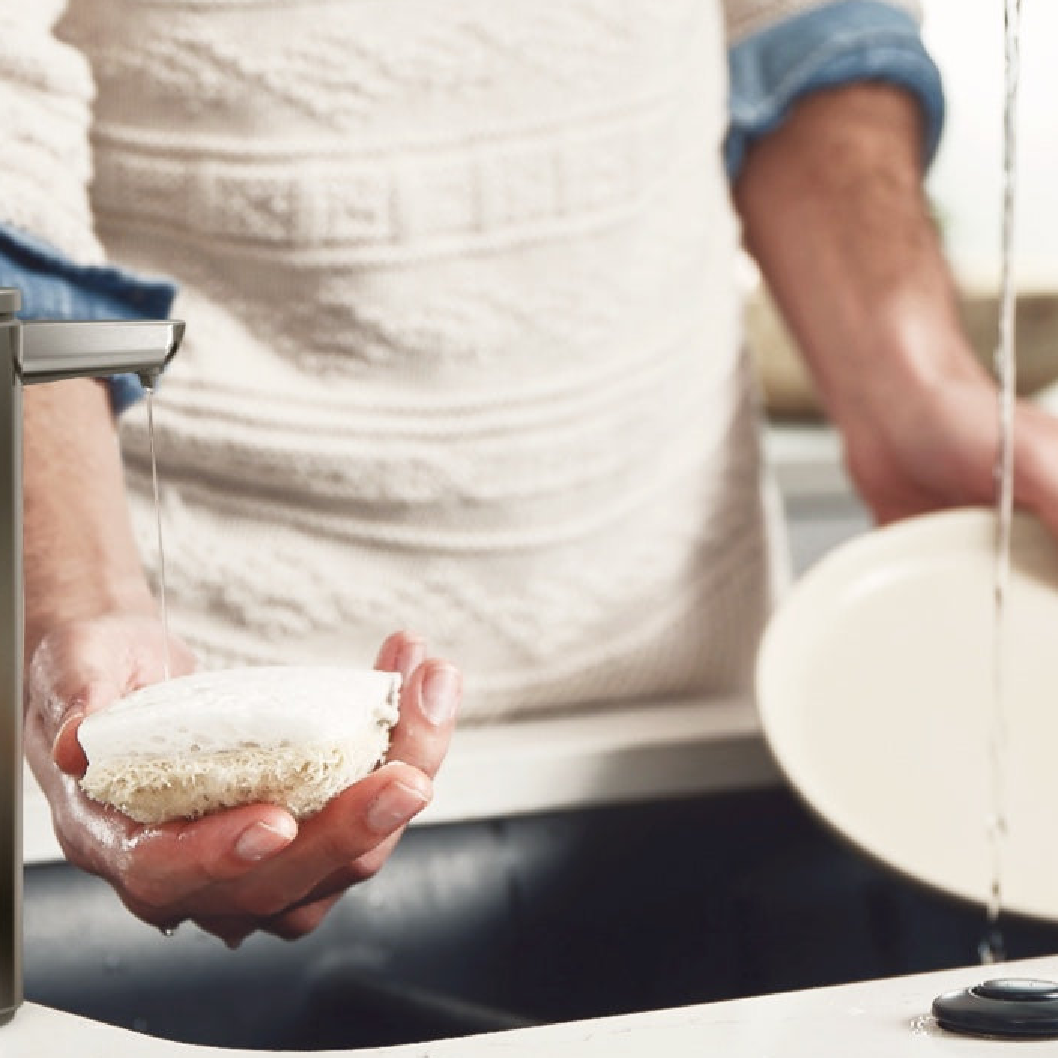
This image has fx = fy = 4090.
> How far off is the loofah sponge from whoever took this picture? Answer in a sentence.
Seen from the camera, the loofah sponge lies at a depth of 102.6 cm.
